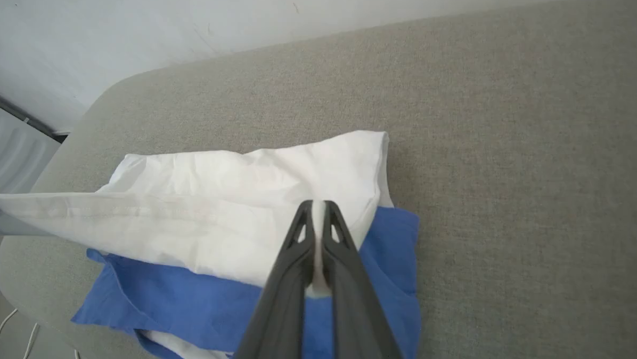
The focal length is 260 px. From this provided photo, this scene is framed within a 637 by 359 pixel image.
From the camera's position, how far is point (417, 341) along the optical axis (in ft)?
0.51

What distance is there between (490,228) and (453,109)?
0.377 feet

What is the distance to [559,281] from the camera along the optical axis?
15.9 cm

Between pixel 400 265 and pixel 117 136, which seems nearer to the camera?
pixel 400 265

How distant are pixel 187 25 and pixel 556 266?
0.75 m

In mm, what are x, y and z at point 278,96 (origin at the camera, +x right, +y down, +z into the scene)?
(-51, -105, 333)

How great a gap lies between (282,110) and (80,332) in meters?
0.33

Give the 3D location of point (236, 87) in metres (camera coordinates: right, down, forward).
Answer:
(-0.119, -0.134, 0.379)

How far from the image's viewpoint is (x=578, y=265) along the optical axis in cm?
16.0

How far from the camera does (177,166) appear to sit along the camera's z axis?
290 millimetres

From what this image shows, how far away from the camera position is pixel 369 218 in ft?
0.54

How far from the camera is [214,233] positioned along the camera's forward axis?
7.77 inches

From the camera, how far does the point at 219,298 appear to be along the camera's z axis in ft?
0.63

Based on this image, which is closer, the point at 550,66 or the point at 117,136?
the point at 550,66

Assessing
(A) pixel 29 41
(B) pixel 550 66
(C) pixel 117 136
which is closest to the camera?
(B) pixel 550 66

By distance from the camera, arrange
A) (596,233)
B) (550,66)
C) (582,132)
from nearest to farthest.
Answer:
(596,233)
(582,132)
(550,66)

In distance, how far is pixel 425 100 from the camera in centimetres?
25.6

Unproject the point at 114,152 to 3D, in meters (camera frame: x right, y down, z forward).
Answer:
(-0.316, -0.042, 0.400)

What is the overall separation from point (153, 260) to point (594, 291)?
0.975ft

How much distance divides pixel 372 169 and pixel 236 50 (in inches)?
22.73

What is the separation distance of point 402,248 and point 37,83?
59.48 inches

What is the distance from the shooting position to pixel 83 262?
32.3cm

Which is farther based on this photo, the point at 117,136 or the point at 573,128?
the point at 117,136
